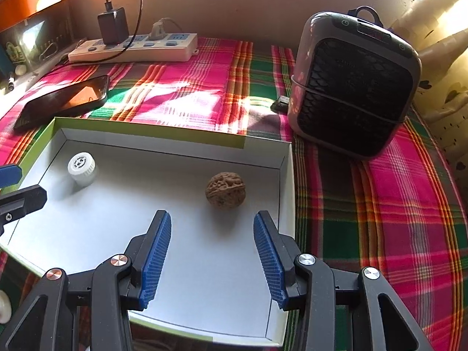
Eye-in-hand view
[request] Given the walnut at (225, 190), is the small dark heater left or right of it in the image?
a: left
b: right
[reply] b
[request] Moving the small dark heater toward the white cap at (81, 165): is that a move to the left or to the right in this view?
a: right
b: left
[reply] b
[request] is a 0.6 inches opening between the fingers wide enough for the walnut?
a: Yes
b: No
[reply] b
